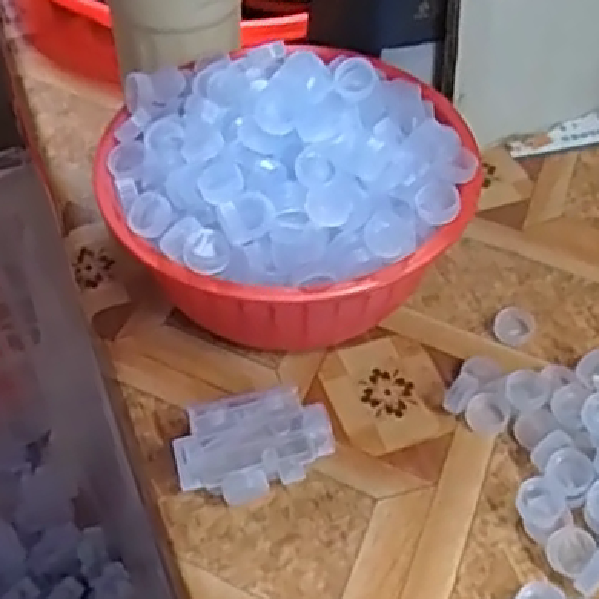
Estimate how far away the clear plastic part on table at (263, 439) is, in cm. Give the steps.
Endpoints: (175, 465), (332, 429)
Physical size ≈ 7.2 cm
Size in the image = sqrt((332 - 175)^2 + (465 - 429)^2) = 161 px
Focal length ≈ 880 px
Distance = focal length * physical size / size in the image = 880 * 7.2 / 161 = 39.4 cm
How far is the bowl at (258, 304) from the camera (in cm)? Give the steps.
Endpoints: (93, 189), (481, 189)
Physical size ≈ 19.5 cm
Size in the image = 481 - 93 = 388 px
Distance = focal length * physical size / size in the image = 880 * 19.5 / 388 = 44.2 cm
